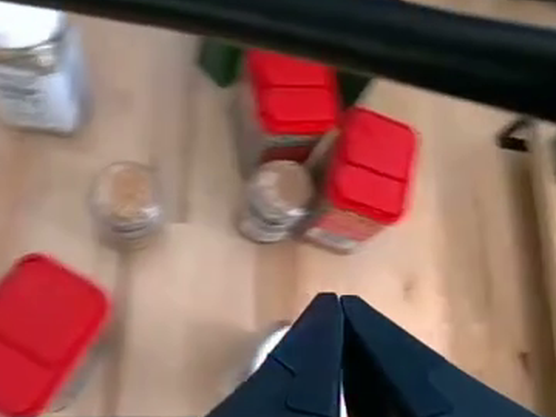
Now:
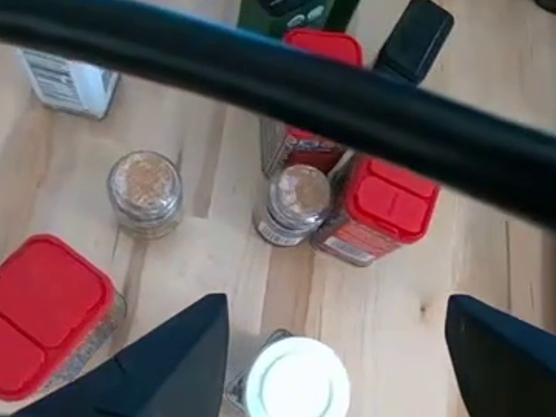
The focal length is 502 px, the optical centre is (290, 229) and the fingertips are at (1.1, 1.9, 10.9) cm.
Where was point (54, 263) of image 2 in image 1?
[49, 280]
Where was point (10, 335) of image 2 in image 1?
[12, 357]
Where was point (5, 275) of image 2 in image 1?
[0, 298]
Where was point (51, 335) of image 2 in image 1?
[55, 353]
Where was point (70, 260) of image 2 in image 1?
[64, 276]
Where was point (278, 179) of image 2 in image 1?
[256, 178]
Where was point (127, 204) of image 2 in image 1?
[111, 216]
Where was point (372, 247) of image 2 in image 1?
[356, 233]
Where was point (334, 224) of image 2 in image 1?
[315, 215]
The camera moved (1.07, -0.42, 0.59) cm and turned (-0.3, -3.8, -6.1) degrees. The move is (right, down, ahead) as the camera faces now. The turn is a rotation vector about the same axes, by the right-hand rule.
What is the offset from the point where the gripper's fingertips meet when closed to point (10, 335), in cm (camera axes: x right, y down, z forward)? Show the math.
Match in image 1: (12, 357)
Lens distortion: small
With the camera's turn undone = (12, 357) rotated by (0.3, 3.8, 6.1) degrees = (43, 322)
Disparity in x = 43 - 10 = 33 px
Pixels from centre = 43 - 290 = -247 px
Depth = (focal length × move right - pixels from centre × move ahead) / disparity = (502 × 1.07 - (-247) × 0.59) / 33 = (537.14 - (-145.73)) / 33 = 682.87 / 33 = 20.7 cm
Right of the camera ≈ -11.7 cm
Down from the camera ≈ 4.4 cm
Offset = (right, down, depth) - fingertips = (-11.7, 4.4, 20.7) - (1.1, 1.9, 10.9) = (-12.8, 2.5, 9.8) cm
Between the fingers? no
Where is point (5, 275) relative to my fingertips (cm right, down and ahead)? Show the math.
Match in image 1: (0, 298)
Lens distortion: small
With the camera's turn undone = (0, 298) rotated by (0.3, 3.8, 6.1) degrees = (38, 265)
Disparity in x = 38 - 5 = 33 px
Pixels from centre = 38 - 290 = -252 px
Depth = (focal length × move right - pixels from centre × move ahead) / disparity = (502 × 1.07 - (-252) × 0.59) / 33 = (537.14 - (-148.68)) / 33 = 685.82 / 33 = 20.8 cm
Right of the camera = (x - centre x) × depth / focal length = (5 - 290) × 20.8 / 502 = -11.8 cm
Down from the camera = (y - centre y) × depth / focal length = (275 - 229) × 20.8 / 502 = 1.9 cm
Offset = (right, down, depth) - fingertips = (-11.8, 1.9, 20.8) - (1.1, 1.9, 10.9) = (-12.9, 0.0, 9.9) cm
Between the fingers? no
